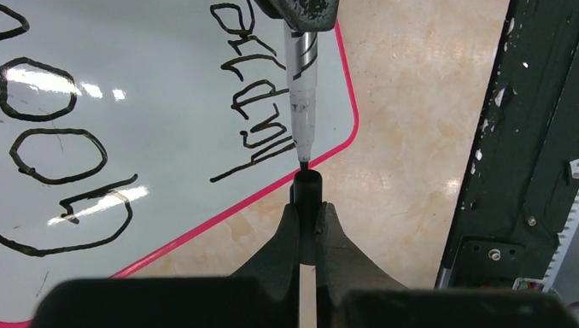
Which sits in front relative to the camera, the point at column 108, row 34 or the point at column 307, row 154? It looks like the point at column 307, row 154 is nearer.
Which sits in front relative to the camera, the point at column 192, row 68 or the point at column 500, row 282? It looks like the point at column 192, row 68 is nearer.
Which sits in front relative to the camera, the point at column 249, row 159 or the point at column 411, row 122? It looks like the point at column 249, row 159 is nearer.
